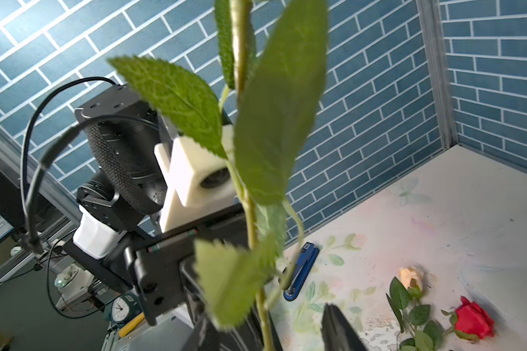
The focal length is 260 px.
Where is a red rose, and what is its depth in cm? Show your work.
Pixel: (475, 322)
Edge pixels: (470, 333), (480, 307)
Apparent size = √((480 - 470)² + (333 - 307)²) = 28 px
Real size ≈ 4.5 cm
Distance = focal length × real size / apparent size = 260 × 4.5 / 28 = 41.8 cm
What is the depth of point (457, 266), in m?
0.552
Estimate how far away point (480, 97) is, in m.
0.677
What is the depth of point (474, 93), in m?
0.687
